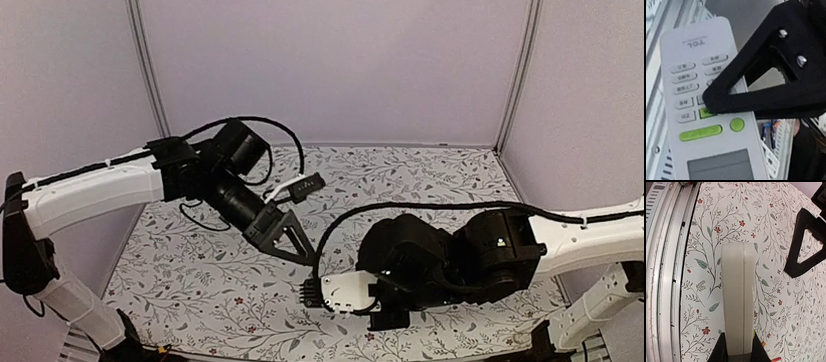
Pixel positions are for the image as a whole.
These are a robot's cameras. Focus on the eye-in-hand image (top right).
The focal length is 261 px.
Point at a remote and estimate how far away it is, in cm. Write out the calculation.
Position in the image: (711, 132)
Endpoints: (668, 131), (753, 112)
Size in pixels = sqrt((753 - 668)^2 + (131 - 112)^2) = 87 px
Actual size ≈ 5.5 cm
Depth = focal length * actual size / size in pixels = 261 * 5.5 / 87 = 16.5 cm
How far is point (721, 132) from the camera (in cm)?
15.4
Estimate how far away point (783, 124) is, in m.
0.71
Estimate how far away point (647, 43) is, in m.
0.38
